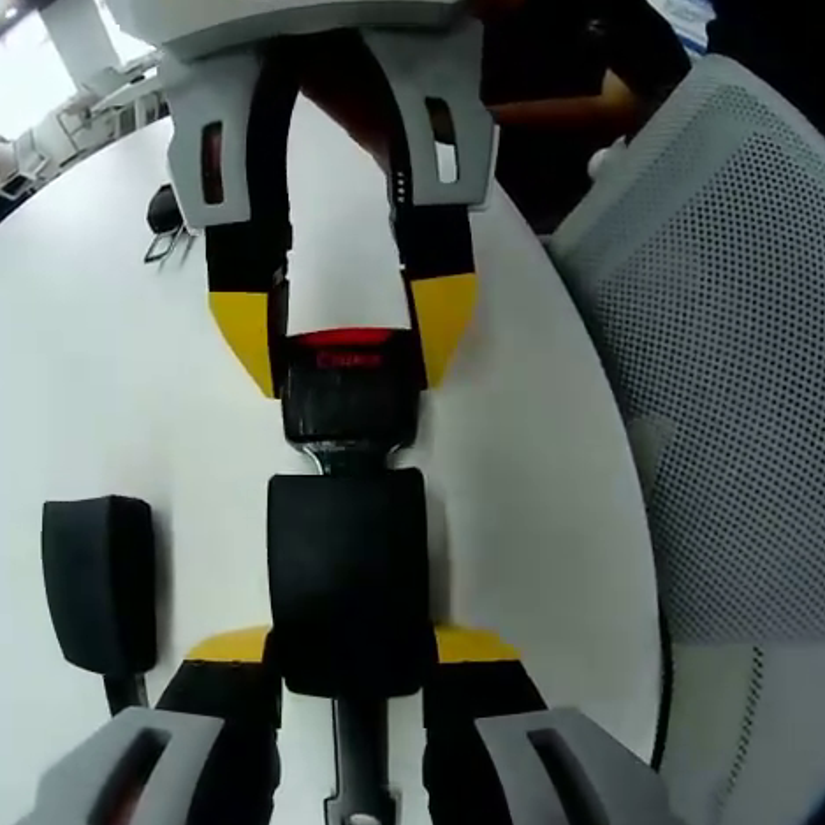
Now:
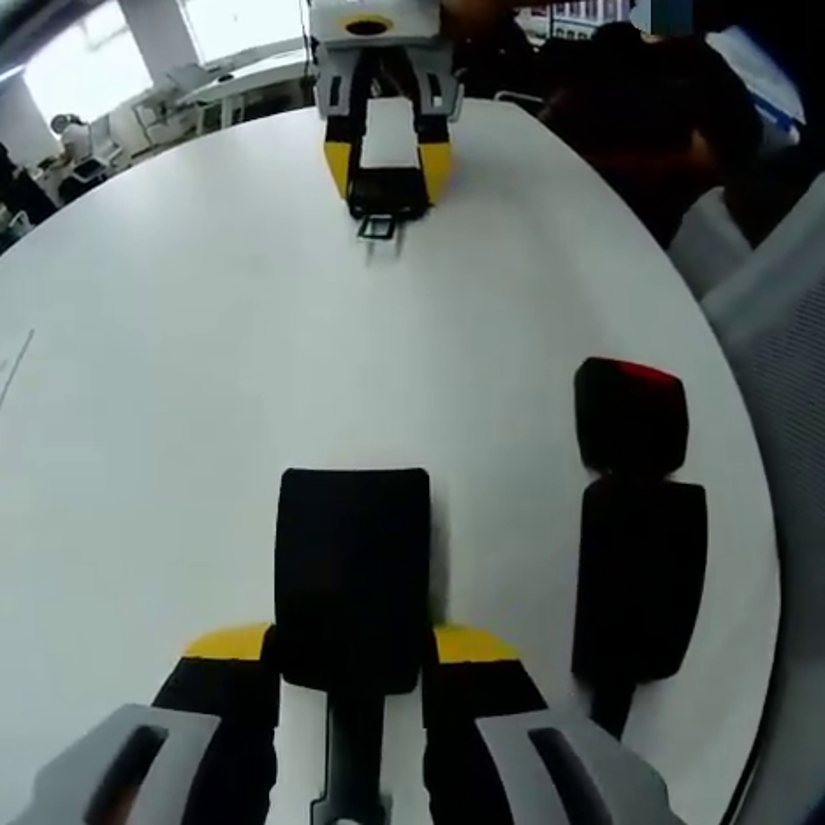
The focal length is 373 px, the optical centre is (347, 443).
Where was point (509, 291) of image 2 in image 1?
hidden
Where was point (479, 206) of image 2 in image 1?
hidden
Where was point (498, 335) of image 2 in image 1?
hidden
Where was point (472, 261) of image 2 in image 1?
hidden
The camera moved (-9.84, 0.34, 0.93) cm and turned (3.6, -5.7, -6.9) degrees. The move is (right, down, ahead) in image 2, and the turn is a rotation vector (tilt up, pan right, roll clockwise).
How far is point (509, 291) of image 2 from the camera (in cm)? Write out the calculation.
In image 1: hidden, so can't triangulate
Depth by eye ≈ 17.8 cm
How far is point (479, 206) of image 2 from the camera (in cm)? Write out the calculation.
In image 1: hidden, so can't triangulate
Depth by eye ≈ 21.4 cm
